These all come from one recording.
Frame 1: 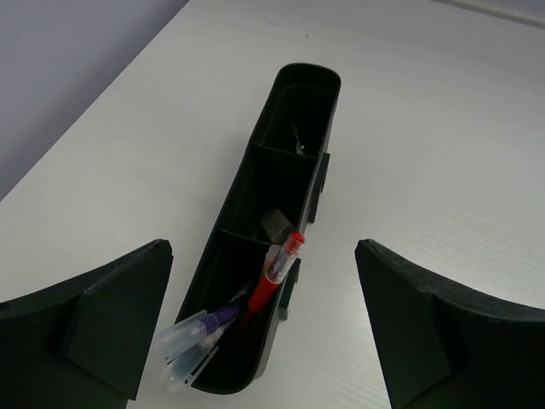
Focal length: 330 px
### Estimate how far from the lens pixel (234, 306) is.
Roughly 0.208 meters

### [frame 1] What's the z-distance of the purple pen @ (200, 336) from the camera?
Roughly 0.176 meters

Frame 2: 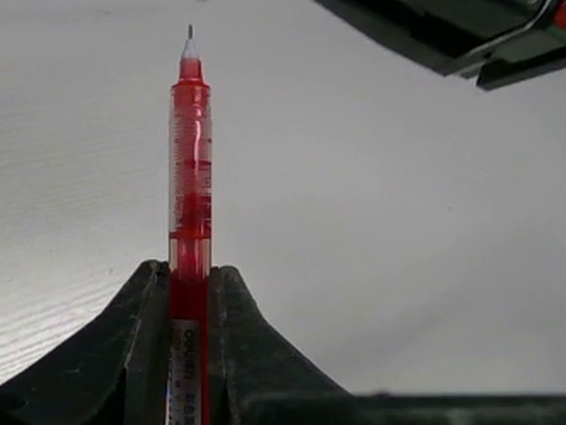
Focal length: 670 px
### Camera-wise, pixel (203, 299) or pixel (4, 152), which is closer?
Pixel (203, 299)

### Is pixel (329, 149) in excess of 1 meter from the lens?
No

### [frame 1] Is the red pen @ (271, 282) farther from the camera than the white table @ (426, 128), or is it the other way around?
The white table

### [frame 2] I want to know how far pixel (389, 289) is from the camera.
Roughly 0.411 meters

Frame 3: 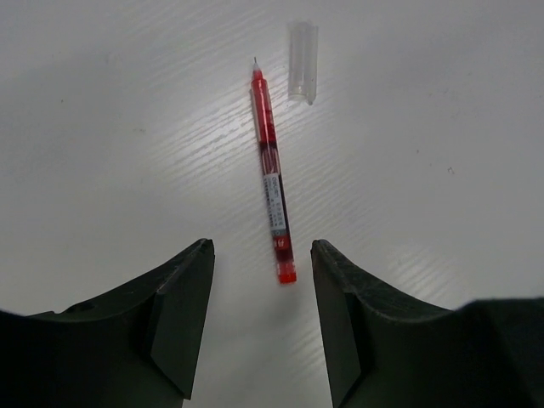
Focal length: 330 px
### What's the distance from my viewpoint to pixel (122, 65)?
Roughly 0.177 meters

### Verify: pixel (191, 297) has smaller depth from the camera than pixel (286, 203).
Yes

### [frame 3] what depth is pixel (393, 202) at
Roughly 0.190 meters

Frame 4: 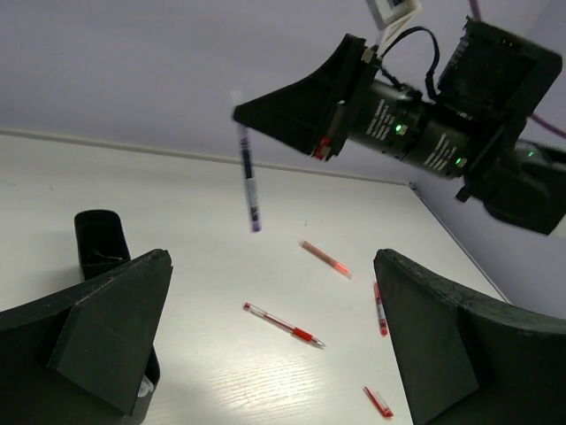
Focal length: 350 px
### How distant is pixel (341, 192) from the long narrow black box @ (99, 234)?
Roughly 0.598 meters

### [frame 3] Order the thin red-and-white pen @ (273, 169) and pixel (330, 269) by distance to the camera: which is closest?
Pixel (330, 269)

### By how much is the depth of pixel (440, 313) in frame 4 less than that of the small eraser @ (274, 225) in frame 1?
0.175 meters

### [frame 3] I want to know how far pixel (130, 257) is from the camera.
Roughly 0.171 meters

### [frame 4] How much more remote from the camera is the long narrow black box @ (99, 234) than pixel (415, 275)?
Roughly 0.328 meters

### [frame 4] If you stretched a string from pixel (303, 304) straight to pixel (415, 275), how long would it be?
Roughly 0.481 meters

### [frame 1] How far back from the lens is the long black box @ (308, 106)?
Roughly 0.286 meters

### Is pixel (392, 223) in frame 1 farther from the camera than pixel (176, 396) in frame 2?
Yes

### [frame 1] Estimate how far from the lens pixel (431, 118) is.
Roughly 0.363 meters

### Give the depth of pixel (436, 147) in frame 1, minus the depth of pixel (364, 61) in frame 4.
0.086 meters

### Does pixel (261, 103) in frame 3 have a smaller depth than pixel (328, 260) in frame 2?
Yes

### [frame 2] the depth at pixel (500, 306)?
Roughly 0.444 meters

